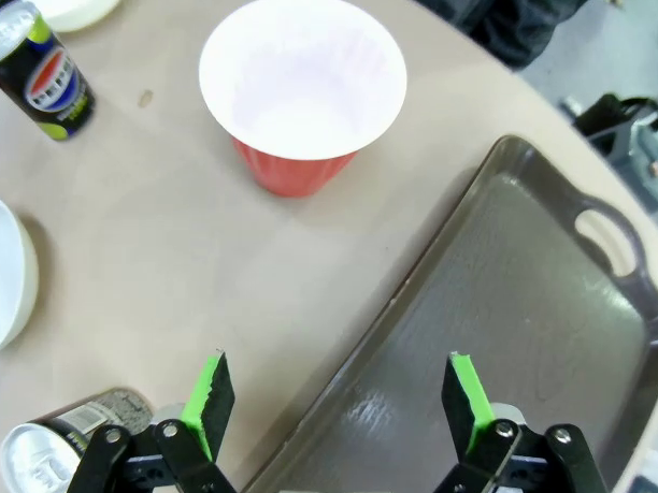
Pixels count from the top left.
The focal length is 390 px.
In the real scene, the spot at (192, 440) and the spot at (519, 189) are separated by 29.4 cm, point to point.
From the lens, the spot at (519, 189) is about 28.9 cm away.
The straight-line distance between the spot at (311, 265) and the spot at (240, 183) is 7.6 cm.
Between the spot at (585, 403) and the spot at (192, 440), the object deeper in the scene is the spot at (585, 403).
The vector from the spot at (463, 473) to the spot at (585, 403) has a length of 28.1 cm.
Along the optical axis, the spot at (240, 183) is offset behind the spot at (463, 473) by 18.9 cm.
